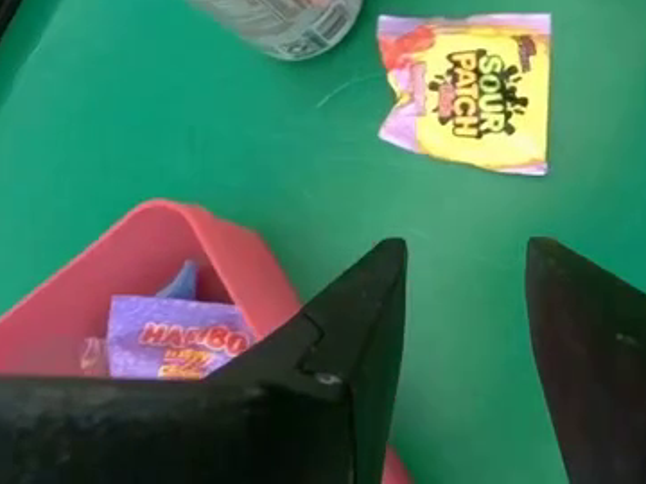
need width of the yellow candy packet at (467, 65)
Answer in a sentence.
I'd estimate 67 millimeters.

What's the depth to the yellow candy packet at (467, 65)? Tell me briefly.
Approximately 254 millimeters.

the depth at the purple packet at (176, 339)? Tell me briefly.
About 247 millimeters.

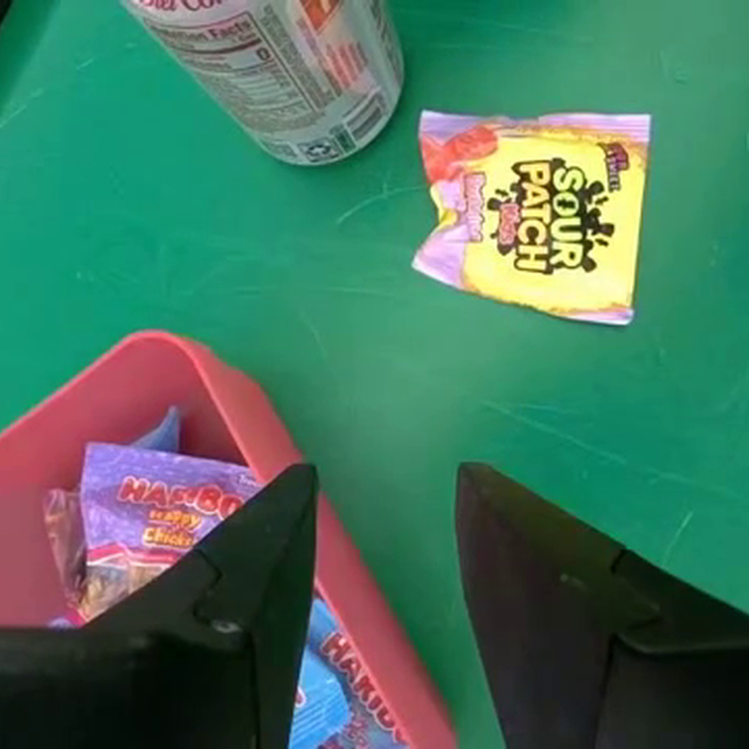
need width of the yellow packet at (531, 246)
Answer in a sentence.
I'd estimate 67 millimeters.

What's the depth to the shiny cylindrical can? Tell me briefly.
Approximately 187 millimeters.

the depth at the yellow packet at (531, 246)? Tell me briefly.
About 227 millimeters.

